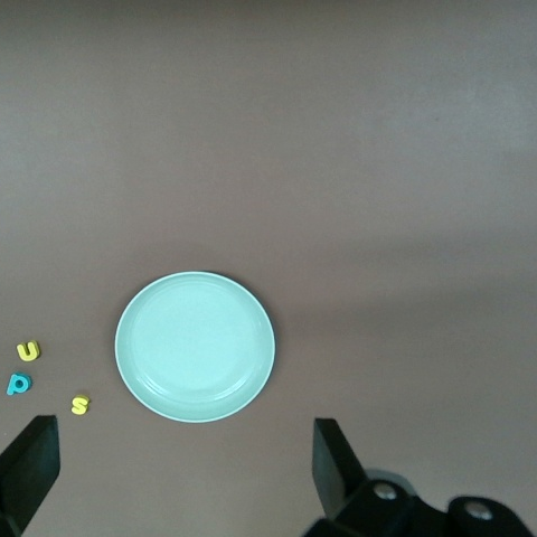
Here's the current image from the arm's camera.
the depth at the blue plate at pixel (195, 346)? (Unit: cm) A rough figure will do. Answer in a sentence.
From the viewpoint of this photo, the blue plate at pixel (195, 346) is 56 centimeters away.
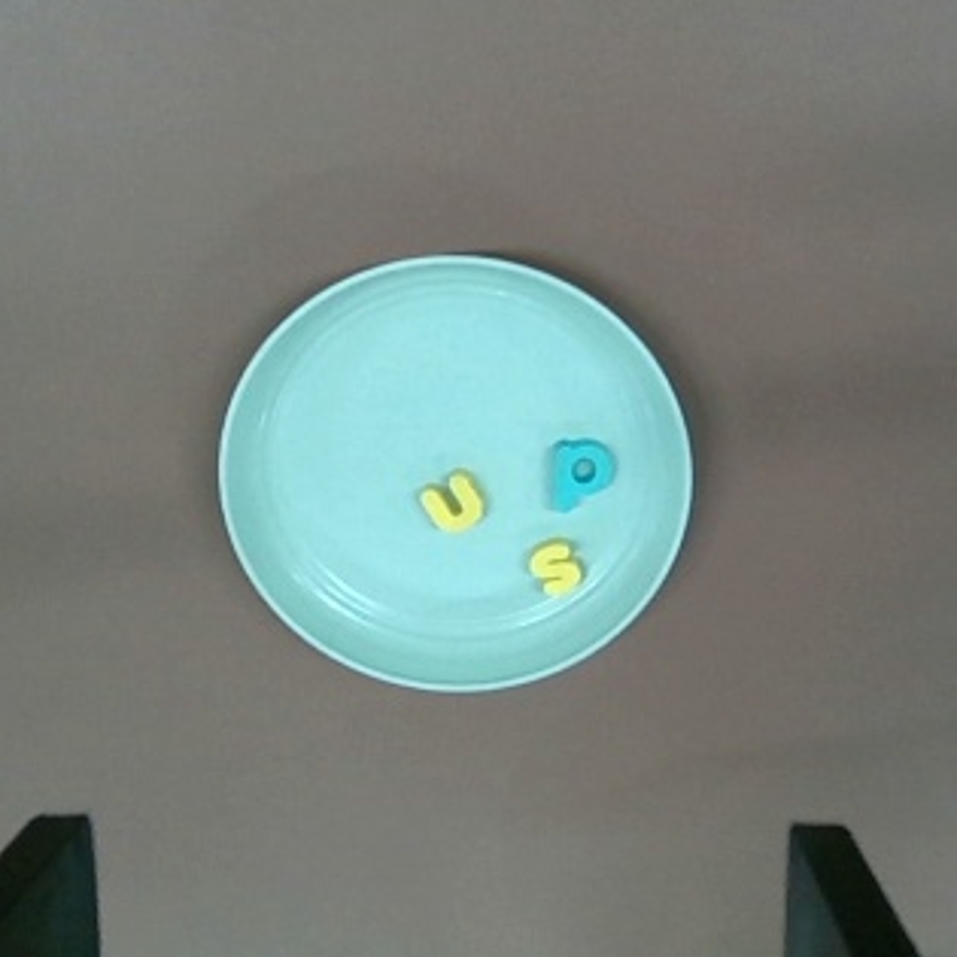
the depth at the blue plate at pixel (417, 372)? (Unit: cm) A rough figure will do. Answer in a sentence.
From the viewpoint of this photo, the blue plate at pixel (417, 372) is 50 centimeters away.
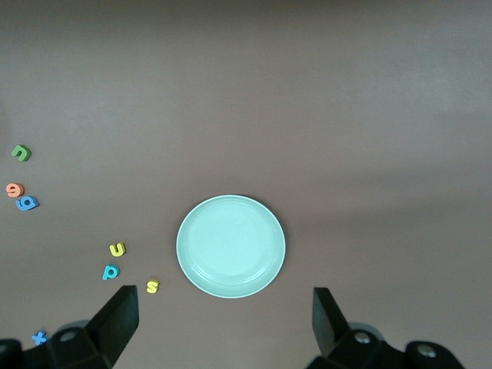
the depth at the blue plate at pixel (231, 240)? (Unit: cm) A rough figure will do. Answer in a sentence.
From the viewpoint of this photo, the blue plate at pixel (231, 240) is 56 centimeters away.
